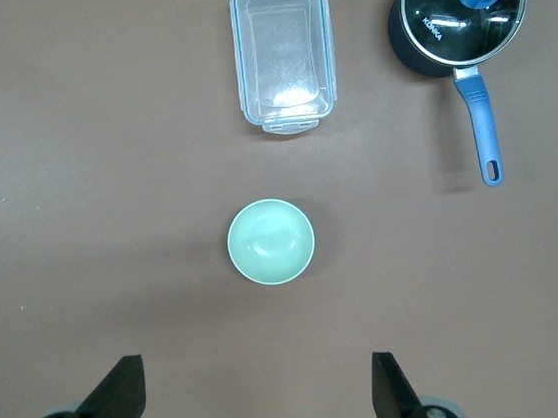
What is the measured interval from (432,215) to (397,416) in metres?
0.568

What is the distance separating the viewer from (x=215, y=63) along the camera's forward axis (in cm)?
62.2

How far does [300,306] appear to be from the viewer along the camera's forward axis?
2.142 feet

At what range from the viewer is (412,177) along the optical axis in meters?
0.631

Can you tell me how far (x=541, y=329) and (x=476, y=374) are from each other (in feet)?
0.441

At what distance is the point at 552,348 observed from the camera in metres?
0.648

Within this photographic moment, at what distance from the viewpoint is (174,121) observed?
2.069ft

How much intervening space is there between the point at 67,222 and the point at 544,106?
0.805m

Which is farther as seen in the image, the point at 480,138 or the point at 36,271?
the point at 36,271

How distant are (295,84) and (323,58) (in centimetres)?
5.6

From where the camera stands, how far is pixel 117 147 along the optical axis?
0.636m

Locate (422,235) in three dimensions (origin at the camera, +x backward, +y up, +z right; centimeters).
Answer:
(-63.8, -4.5, 23.9)

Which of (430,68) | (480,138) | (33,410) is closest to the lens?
(480,138)

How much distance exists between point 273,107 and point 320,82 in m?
0.082

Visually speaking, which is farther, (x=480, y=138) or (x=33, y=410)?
(x=33, y=410)

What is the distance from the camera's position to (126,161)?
63.8 centimetres

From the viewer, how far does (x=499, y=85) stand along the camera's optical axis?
614 millimetres

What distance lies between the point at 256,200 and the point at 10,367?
1.720 feet

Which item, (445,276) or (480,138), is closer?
(480,138)

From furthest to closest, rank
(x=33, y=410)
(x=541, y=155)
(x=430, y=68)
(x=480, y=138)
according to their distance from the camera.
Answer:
(x=33, y=410) → (x=541, y=155) → (x=430, y=68) → (x=480, y=138)

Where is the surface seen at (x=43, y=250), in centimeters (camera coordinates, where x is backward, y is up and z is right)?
(-65.2, -7.1, -39.9)

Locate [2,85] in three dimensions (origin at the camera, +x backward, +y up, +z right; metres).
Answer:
(-0.632, 0.201, -0.448)

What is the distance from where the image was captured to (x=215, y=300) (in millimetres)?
655
